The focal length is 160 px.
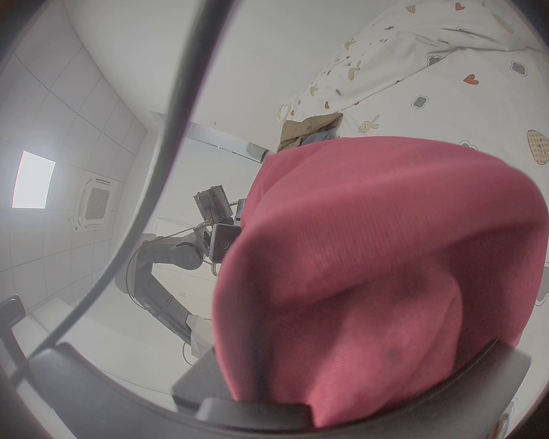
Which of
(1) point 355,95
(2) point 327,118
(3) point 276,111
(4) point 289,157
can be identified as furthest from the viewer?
(3) point 276,111

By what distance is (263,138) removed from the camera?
1950 millimetres

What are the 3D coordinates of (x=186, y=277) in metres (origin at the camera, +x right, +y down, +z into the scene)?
(-1.626, 1.063, 2.585)

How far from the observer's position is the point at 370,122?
15.67 inches

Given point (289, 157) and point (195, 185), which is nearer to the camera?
point (289, 157)

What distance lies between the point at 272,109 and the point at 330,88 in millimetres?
912

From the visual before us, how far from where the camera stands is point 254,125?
67.97 inches

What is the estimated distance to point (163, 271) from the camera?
2.447 meters

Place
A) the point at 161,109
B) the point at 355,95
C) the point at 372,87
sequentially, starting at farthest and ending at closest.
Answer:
the point at 161,109 → the point at 355,95 → the point at 372,87

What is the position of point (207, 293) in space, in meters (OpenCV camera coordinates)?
(-1.262, 1.392, 2.669)

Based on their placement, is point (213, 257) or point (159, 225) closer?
point (213, 257)

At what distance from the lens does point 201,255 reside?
28.0cm

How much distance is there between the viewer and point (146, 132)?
2.530 metres

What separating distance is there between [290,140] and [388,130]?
0.427 m

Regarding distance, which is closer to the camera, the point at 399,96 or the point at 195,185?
the point at 399,96

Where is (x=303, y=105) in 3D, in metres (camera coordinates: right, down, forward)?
(0.184, -0.744, 0.888)

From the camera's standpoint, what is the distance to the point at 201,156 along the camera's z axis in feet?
10.120

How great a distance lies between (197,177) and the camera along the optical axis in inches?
117.59

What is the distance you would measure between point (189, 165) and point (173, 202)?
84.9 centimetres

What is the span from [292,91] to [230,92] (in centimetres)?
62.9

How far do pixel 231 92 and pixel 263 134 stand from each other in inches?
27.69

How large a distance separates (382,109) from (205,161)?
3.414 metres

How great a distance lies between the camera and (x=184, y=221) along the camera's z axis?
2.773m
